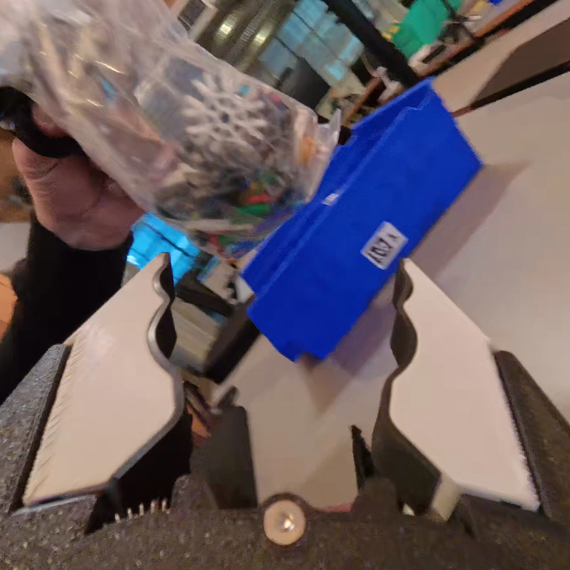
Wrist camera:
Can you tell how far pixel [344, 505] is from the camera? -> About 23.6 cm
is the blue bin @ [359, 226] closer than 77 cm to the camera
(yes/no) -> Yes
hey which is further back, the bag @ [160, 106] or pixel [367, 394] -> Pixel [367, 394]
